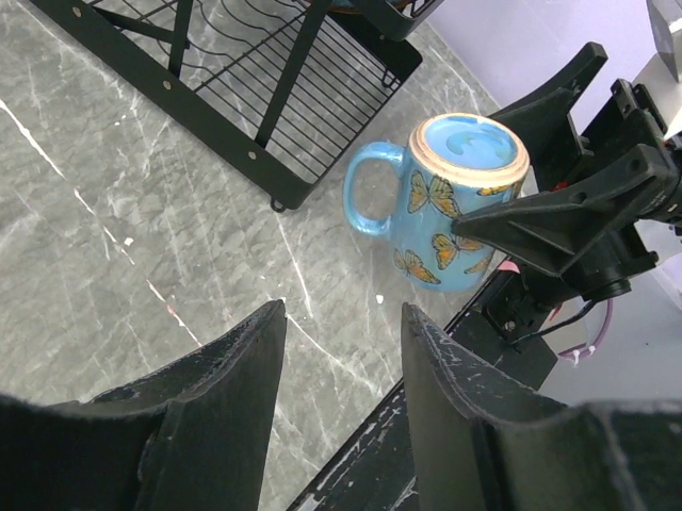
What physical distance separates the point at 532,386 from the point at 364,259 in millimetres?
245

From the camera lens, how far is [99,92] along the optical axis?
17.49 inches

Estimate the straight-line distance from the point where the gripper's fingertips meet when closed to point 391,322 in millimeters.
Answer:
337

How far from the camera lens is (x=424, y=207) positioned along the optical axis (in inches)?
12.36

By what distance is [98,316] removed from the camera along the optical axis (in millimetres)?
366

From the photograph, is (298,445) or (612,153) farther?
(298,445)

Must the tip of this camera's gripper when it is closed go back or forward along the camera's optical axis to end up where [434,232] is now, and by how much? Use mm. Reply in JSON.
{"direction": "forward", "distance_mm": 173}

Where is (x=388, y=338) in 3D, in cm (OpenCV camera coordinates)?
(4.9, 8.4, 46.9)

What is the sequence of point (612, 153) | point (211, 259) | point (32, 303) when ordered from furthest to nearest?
point (211, 259) > point (32, 303) > point (612, 153)

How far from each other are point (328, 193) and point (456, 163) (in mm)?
233

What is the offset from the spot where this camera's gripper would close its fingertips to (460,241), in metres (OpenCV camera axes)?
(0.084, -0.029, 0.170)

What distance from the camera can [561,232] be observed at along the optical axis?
29.3 cm

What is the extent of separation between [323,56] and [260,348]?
1.831 feet

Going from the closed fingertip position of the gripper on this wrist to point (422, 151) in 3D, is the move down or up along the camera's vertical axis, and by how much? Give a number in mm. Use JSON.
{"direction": "up", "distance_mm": 87}

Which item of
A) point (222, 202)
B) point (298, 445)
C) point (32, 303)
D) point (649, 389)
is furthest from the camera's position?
point (649, 389)

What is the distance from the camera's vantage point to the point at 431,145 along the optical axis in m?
0.305

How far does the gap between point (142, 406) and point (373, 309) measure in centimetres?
41.4

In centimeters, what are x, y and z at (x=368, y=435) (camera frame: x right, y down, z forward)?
(2.5, 16.5, 41.8)

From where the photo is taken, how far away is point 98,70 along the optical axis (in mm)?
453

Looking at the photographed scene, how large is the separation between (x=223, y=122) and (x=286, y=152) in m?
0.105

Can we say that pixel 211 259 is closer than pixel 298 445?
No

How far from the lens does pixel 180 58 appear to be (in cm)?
39.1

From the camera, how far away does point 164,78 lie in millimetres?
409

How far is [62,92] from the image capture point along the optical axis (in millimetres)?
429

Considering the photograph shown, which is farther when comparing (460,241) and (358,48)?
(358,48)

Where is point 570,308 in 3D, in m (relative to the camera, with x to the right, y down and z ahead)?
(0.308, 0.071, 0.600)

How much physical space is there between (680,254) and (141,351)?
781 mm
